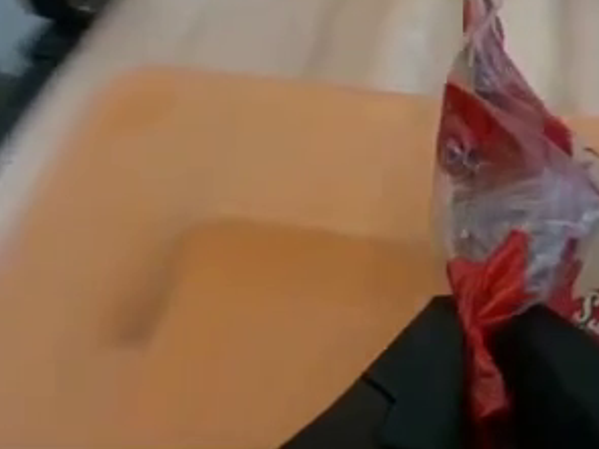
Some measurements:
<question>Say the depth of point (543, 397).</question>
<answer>76 millimetres</answer>
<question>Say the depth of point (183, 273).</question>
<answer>246 millimetres</answer>
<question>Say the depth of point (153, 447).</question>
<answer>210 millimetres</answer>
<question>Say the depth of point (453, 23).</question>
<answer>316 millimetres</answer>
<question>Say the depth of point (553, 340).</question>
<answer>82 millimetres</answer>
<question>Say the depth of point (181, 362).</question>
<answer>226 millimetres</answer>
